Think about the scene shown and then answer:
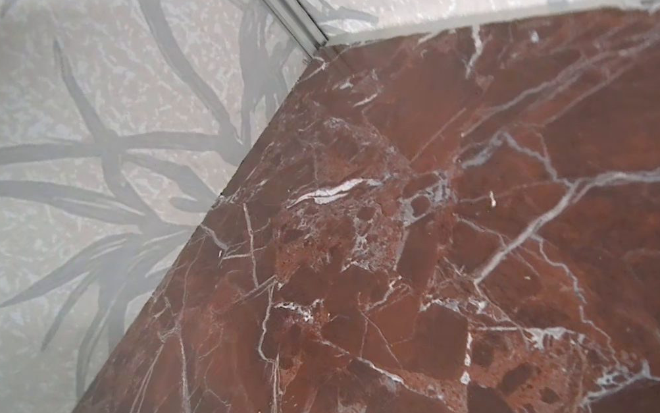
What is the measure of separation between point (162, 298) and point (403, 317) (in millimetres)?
366

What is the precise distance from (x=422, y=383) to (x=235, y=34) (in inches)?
21.87

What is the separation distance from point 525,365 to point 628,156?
124 millimetres

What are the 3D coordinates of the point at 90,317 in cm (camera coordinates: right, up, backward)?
(-32.3, -14.5, -63.2)

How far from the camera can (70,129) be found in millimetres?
589

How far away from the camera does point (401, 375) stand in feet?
0.847

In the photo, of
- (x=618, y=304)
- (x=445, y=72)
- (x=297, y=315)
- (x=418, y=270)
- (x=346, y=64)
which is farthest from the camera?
(x=346, y=64)

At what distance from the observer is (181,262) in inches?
22.45

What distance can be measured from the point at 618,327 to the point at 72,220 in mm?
620

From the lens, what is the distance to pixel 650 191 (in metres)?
0.216

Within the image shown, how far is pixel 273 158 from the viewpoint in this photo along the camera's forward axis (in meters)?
0.554

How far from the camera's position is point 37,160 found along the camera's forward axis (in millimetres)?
578

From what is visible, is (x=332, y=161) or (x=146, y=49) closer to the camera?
(x=332, y=161)

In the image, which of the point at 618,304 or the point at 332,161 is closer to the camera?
the point at 618,304

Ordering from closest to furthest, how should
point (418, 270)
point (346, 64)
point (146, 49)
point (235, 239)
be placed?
point (418, 270)
point (235, 239)
point (346, 64)
point (146, 49)

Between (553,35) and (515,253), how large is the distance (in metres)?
0.178

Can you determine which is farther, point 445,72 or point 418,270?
point 445,72

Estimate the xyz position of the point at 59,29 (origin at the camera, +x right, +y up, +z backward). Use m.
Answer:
(-0.305, 0.186, -0.569)

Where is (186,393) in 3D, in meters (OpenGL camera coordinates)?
(-0.129, -0.161, -0.406)

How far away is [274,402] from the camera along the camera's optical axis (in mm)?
320

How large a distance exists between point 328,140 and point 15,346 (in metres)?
0.474

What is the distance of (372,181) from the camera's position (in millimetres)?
387

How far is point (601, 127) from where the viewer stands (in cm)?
25.8
